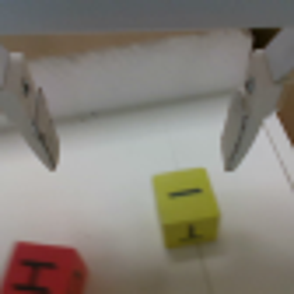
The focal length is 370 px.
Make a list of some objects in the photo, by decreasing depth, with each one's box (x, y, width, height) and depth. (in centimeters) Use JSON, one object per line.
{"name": "white towel roll", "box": [32, 28, 220, 91], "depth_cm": 28.0}
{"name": "yellow cube", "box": [154, 168, 66, 80], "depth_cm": 21.5}
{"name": "red cube", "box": [0, 242, 88, 52], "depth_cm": 20.1}

